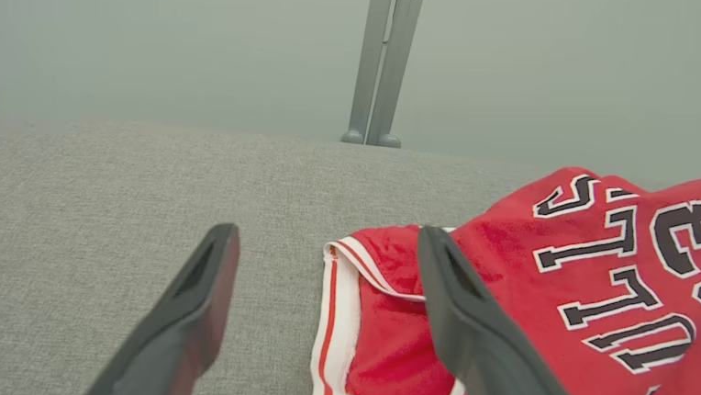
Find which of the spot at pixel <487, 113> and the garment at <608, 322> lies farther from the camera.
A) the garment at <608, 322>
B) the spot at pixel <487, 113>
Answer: B)
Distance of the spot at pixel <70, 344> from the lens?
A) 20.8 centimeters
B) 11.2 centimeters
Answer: A)
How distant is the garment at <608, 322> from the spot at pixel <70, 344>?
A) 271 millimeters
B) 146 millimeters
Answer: A)
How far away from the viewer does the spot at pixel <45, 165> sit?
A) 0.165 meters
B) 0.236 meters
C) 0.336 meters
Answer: C)
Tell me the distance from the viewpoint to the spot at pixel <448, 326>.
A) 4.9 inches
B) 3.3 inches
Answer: B)
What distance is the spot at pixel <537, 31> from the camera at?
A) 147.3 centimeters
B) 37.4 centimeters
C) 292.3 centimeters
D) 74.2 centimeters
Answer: D)
